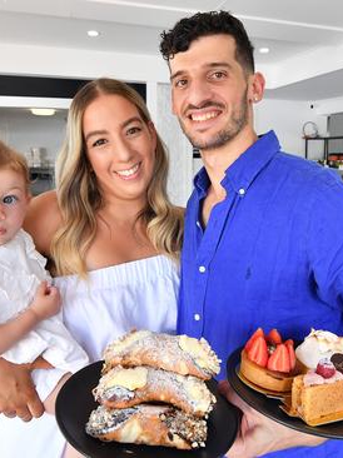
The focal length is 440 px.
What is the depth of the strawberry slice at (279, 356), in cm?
83.4
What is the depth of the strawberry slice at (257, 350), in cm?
84.7
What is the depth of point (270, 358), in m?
0.835
